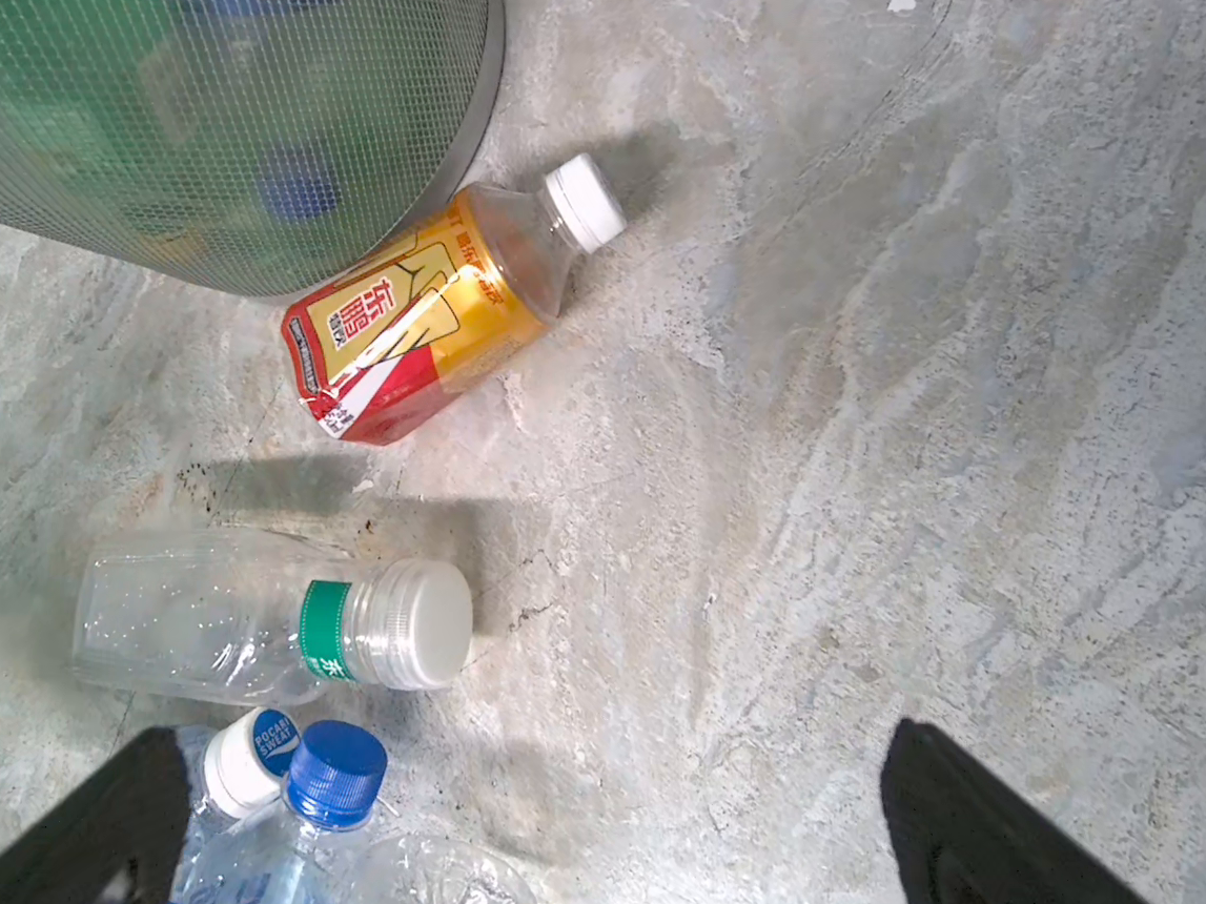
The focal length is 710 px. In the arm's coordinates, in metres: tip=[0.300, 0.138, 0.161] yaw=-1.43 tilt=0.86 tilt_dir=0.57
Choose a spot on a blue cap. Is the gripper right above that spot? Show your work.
Blue cap: at (339, 758)
Going straight down, the gripper lands at: (735, 661)
Error right in the picture ≈ -0.130 m
Error up in the picture ≈ -0.031 m
Picture right, in the arm's axes = (cos(yaw), sin(yaw)) = (cos(-1.43), sin(-1.43)) = (0.140, -0.990)
Picture up, in the arm's axes = (-sin(yaw), cos(yaw)) = (0.990, 0.140)
Move = error right × picture right + error up × picture up = -0.130 × (0.140, -0.990) + (-0.031) × (0.990, 0.140) = (-0.049, 0.124) m
Goal = tip + move = (0.300, 0.138) + (-0.049, 0.124) = (0.251, 0.262) m
Length of the move = √((-0.049)² + 0.124²) = 0.133 m
Lined up (within 0.02 m)? 0.133 ≥ 0.02, so no
